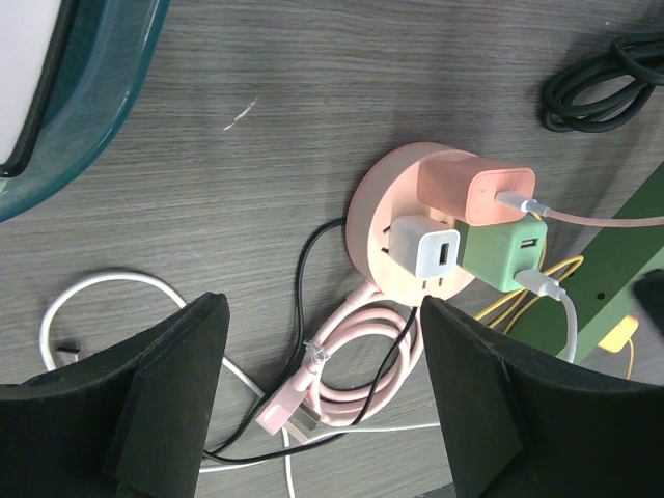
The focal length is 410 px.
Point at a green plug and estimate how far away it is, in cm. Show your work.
Position in the image: (494, 251)
Endpoints: (500, 225), (506, 292)
Span in pixels = sqrt((506 - 500)^2 + (292 - 225)^2) = 67 px
Actual span ≈ 3.7 cm
Depth = focal length * actual span / span in pixels = 410 * 3.7 / 67 = 22.6 cm
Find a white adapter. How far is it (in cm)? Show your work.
Position in the image: (422, 243)
Endpoints: (389, 245), (458, 249)
Span in pixels = sqrt((458 - 389)^2 + (249 - 245)^2) = 69 px
Actual span ≈ 3.6 cm
Depth = focal length * actual span / span in pixels = 410 * 3.6 / 69 = 21.4 cm
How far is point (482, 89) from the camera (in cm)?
25.5
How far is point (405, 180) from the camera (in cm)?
22.2
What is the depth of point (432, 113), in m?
0.248
